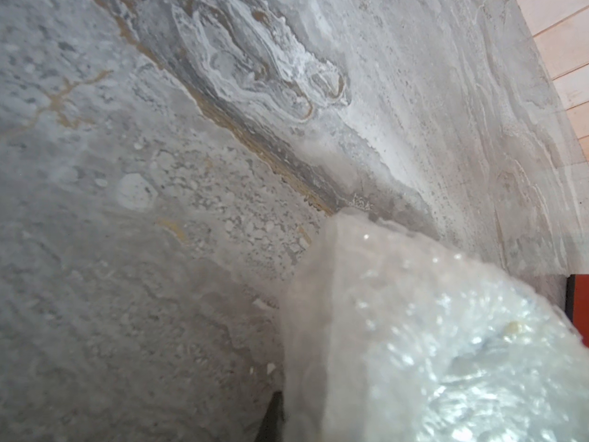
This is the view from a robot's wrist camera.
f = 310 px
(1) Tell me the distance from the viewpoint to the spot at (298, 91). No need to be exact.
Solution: Approx. 14 cm.
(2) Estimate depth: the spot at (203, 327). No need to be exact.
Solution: Approx. 10 cm.
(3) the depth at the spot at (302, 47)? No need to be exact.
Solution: Approx. 14 cm.
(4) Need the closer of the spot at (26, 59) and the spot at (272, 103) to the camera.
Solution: The spot at (26, 59).
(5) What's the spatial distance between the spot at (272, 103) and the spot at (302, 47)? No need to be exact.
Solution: Approx. 3 cm.
